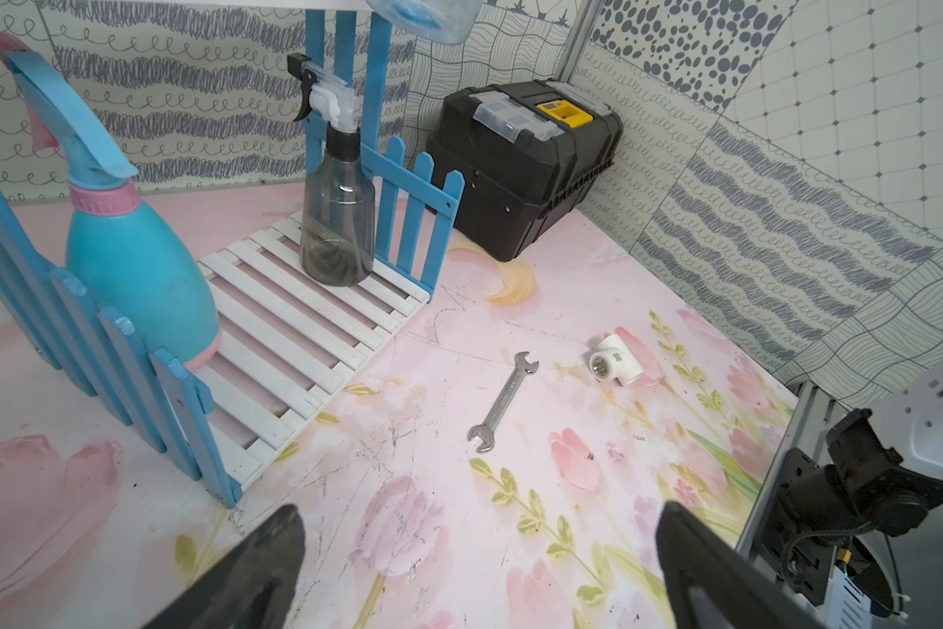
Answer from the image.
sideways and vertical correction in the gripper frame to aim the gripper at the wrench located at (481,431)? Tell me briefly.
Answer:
Shift 0.2cm to the right and 19.0cm down.
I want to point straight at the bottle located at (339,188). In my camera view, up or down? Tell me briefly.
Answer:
Up, in the camera frame.
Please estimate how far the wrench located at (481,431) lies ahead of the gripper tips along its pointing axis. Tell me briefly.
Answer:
That'd be 23.3cm.
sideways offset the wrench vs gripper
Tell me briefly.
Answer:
0.2cm to the right, roughly.
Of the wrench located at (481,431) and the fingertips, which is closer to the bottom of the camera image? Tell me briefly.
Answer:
The fingertips are closer to the bottom edge than the wrench located at (481,431).
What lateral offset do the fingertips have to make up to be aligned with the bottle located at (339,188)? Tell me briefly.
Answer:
Just about 13.8cm to the left.
